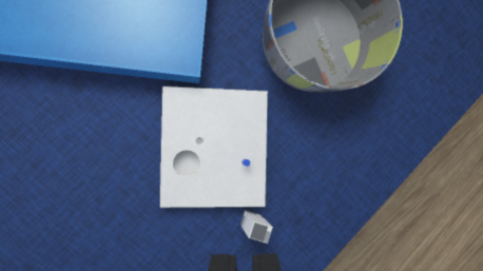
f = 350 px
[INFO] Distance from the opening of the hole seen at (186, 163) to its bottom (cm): 1.8 cm
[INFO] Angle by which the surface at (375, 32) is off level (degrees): 83°
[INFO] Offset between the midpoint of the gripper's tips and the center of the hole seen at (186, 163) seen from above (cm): 2.4 cm
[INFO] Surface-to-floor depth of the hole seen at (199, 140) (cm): 0.8 cm
